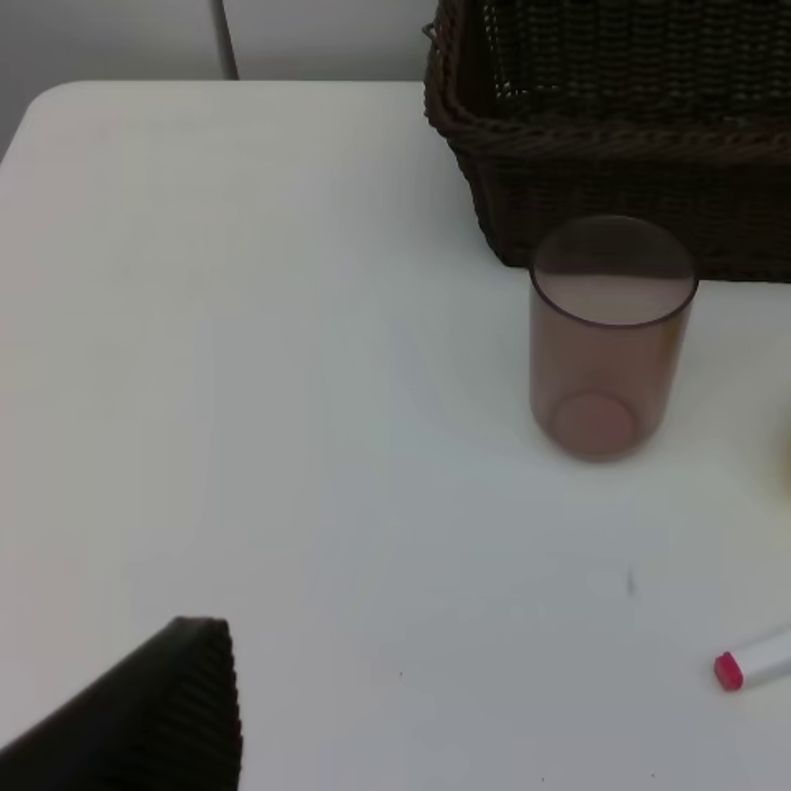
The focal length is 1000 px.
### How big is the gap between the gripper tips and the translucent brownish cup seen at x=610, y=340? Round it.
Approx. 10 in.

